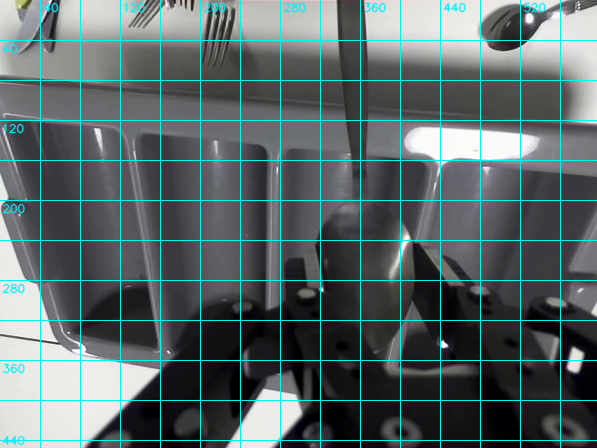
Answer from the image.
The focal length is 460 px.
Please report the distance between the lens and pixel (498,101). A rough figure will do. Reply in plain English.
Depth: 40 centimeters.

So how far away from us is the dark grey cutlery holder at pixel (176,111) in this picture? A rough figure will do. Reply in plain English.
About 36 centimeters.

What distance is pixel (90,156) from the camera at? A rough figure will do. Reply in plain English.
Somewhere near 46 centimeters.

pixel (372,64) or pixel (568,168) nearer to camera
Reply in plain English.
The nearer one is pixel (568,168).

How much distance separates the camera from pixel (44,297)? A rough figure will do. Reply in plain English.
About 48 centimeters.

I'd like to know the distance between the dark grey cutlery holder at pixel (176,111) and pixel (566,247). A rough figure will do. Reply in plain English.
Just about 33 centimeters.

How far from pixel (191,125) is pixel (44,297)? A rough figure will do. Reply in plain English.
Looks like 27 centimeters.

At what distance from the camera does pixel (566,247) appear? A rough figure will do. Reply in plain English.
It's about 37 centimeters away.

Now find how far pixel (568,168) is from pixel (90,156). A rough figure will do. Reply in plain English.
It's about 43 centimeters.

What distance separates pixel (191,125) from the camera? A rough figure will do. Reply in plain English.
37 centimeters.

